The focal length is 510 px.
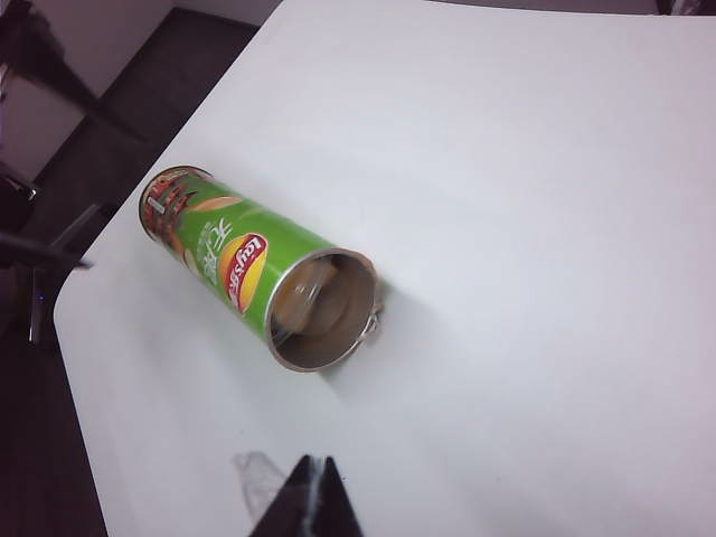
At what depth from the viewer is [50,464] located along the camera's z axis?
170.1 centimetres

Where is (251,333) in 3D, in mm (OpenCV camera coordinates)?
(-78, 46, 350)

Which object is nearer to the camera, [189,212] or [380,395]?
[380,395]

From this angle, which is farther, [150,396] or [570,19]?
[150,396]

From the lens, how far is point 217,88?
0.580m

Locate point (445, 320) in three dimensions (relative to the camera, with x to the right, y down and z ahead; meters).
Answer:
(0.043, 0.028, 0.267)

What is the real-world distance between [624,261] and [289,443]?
0.197 meters

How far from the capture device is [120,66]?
10.055 feet

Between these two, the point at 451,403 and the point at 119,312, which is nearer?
the point at 451,403

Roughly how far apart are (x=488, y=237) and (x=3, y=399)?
2.481 metres

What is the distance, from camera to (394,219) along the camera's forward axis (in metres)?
0.323

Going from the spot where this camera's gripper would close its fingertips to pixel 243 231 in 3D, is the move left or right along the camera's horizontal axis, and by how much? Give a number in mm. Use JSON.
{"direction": "left", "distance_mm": 59}

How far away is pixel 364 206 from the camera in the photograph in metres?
0.345

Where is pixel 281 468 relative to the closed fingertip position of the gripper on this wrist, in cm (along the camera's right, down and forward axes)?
(-3.7, 7.4, 18.6)

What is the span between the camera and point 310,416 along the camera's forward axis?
28.7 cm

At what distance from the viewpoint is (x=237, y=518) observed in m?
0.283

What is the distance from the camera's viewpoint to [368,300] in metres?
0.283

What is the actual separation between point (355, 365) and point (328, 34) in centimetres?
34.6

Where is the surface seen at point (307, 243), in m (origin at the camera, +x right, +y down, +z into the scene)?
(-0.030, -0.012, 0.262)

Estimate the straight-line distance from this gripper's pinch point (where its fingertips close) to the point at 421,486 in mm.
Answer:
155

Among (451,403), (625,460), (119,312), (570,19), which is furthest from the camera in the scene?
(119,312)

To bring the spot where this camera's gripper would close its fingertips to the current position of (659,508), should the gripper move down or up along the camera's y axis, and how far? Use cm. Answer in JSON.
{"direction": "down", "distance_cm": 4.8}

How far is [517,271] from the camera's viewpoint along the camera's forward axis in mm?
257

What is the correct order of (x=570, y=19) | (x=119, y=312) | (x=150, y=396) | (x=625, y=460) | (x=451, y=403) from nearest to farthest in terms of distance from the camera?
(x=625, y=460) → (x=451, y=403) → (x=570, y=19) → (x=150, y=396) → (x=119, y=312)

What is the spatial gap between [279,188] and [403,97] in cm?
12.1

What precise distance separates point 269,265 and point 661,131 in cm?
20.3

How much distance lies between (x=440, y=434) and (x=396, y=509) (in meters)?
0.039
